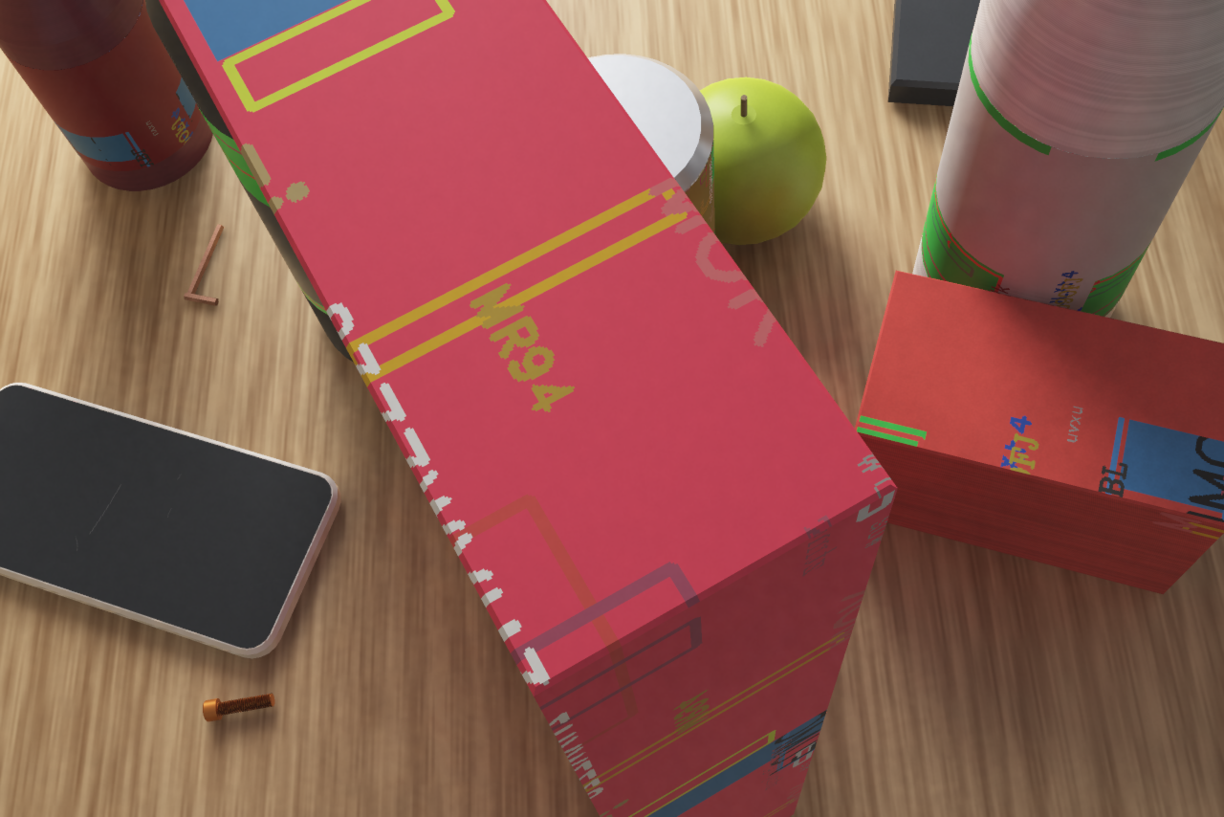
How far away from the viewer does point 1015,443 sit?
0.430 meters

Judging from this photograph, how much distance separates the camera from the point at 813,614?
0.221m

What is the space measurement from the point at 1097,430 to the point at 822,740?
0.462ft

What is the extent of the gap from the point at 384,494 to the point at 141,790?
13.7 cm

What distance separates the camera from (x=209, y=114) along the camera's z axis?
0.402m

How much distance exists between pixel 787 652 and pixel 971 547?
273mm

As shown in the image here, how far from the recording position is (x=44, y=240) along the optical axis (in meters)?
0.580

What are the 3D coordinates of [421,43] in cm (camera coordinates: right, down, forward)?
(-3.2, -6.1, 22.4)

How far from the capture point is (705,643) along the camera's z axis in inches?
7.87

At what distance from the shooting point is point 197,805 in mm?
470

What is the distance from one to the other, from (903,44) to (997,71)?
0.661 feet

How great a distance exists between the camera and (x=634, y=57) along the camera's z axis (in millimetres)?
444

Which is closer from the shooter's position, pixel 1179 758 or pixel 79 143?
pixel 1179 758

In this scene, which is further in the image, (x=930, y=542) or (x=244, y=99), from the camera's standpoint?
(x=930, y=542)

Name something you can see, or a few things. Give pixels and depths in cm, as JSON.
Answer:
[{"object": "bolt", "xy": [235, 706], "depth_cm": 47.9}, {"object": "box", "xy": [1048, 431], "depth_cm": 43.1}]

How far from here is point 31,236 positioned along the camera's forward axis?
0.581 meters

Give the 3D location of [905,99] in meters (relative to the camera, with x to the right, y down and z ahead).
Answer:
(0.126, -0.133, 0.571)

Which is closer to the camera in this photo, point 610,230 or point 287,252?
point 610,230
